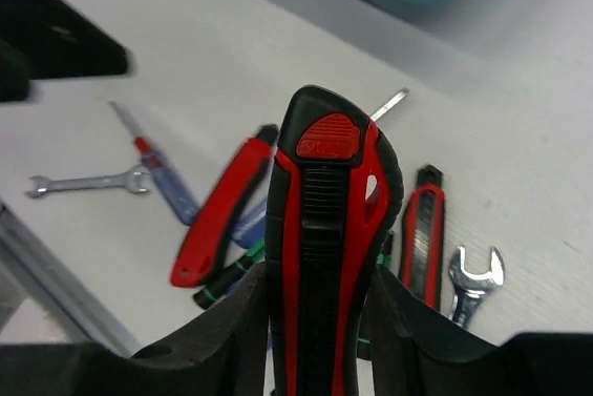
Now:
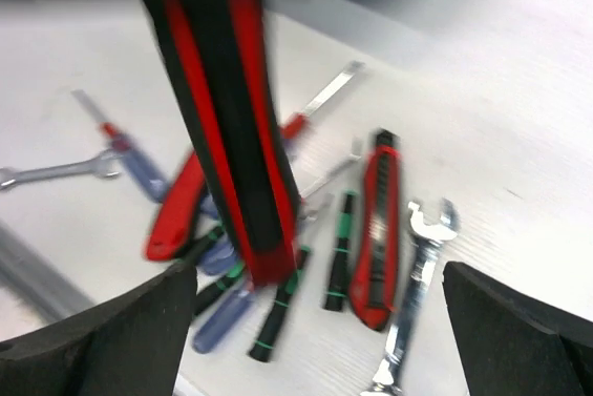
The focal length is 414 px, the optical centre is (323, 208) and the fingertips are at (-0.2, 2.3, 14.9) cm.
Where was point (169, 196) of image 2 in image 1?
[198, 219]
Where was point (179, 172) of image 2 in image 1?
[210, 196]
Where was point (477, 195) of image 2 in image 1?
[527, 244]
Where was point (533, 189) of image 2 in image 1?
[591, 242]
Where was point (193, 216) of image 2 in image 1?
[223, 244]
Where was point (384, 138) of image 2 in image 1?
[430, 175]
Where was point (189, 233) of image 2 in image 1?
[217, 261]
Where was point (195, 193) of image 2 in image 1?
[226, 218]
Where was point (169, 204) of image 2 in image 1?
[198, 228]
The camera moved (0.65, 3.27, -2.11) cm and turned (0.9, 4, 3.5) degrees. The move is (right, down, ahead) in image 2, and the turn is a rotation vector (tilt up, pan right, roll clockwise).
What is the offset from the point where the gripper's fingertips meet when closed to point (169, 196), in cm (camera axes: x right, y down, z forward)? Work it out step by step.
In image 1: (198, 219)
Lens distortion: small
With the camera's turn undone = (198, 219) rotated by (-0.9, -4, -3.5) degrees = (167, 235)
Disparity in y = 235 − 196 = 39 px
Pixels from centre = 235 − 208 = 27 px
Depth = (focal length × move down − pixels from centre × move ahead) ÷ disparity = (414 × 3.27 − 27 × (-2.11)) ÷ 39 = (1353.78 − (-56.97)) ÷ 39 = 1410.75 ÷ 39 = 36.2 cm
Right of the camera = (x − centre x) × depth ÷ focal length = (169 − 323) × 36.2 ÷ 414 = -13.5 cm
Down from the camera = (y − centre y) × depth ÷ focal length = (196 − 208) × 36.2 ÷ 414 = -1.0 cm
From the fingertips = (right, down, depth) − fingertips = (-13.5, -1.0, 36.2) − (-0.2, 2.3, 14.9) = (-13.3, -3.3, 21.3) cm
Between the fingers? no
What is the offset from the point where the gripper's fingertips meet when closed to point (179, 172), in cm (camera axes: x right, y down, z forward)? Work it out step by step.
In image 1: (210, 196)
Lens distortion: small
With the camera's turn undone = (210, 196) rotated by (-0.9, -4, -3.5) degrees = (178, 210)
Disparity in y = 210 − 172 = 38 px
Pixels from centre = 210 − 208 = 2 px
Depth = (focal length × move down − pixels from centre × move ahead) ÷ disparity = (414 × 3.27 − 2 × (-2.11)) ÷ 38 = (1353.78 − (-4.22)) ÷ 38 = 1358 ÷ 38 = 35.7 cm
Right of the camera = (x − centre x) × depth ÷ focal length = (179 − 323) × 35.7 ÷ 414 = -12.4 cm
Down from the camera = (y − centre y) × depth ÷ focal length = (172 − 208) × 35.7 ÷ 414 = -3.1 cm
From the fingertips = (right, down, depth) − fingertips = (-12.4, -3.1, 35.7) − (-0.2, 2.3, 14.9) = (-12.2, -5.4, 20.8) cm
Between the fingers? no
